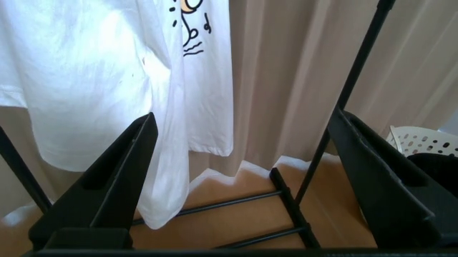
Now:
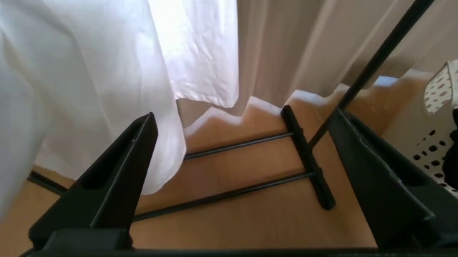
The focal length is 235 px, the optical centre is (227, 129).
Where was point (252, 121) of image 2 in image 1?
[244, 182]
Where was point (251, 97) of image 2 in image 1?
[243, 161]
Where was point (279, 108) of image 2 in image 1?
[268, 171]
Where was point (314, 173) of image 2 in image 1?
[303, 228]
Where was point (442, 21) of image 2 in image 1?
[387, 101]
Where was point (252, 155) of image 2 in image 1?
[245, 212]
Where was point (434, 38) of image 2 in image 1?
[386, 114]
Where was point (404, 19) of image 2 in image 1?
[345, 91]
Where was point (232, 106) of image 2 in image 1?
[228, 154]
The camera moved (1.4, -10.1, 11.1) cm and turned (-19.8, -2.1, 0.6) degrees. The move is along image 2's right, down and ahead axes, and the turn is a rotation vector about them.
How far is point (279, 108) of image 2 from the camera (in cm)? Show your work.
In image 1: (268, 171)
Lens distortion: small
Without the rotation = (268, 171) rotated by (19.8, 2.1, -0.6) degrees = (277, 88)
Parallax in y = 88 - 108 = -20 px
Pixels from centre = 88 - 129 = -41 px
Depth = (focal length * move down - pixels from centre * move ahead) / parallax = (235 * (-10.1) - (-41) * 11.1) / (-20) = (-2373.5 - (-455.1)) / (-20) = -1918.4 / (-20) = 95.9 cm
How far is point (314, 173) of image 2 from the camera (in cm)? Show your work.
In image 1: (303, 228)
Lens distortion: small
Without the rotation = (303, 228) rotated by (19.8, 2.1, -0.6) degrees = (307, 141)
Parallax in y = 141 - 173 = -32 px
Pixels from centre = 141 - 129 = 12 px
Depth = (focal length * move down - pixels from centre * move ahead) / parallax = (235 * (-10.1) - 12 * 11.1) / (-32) = (-2373.5 - 133.2) / (-32) = -2506.7 / (-32) = 78.3 cm
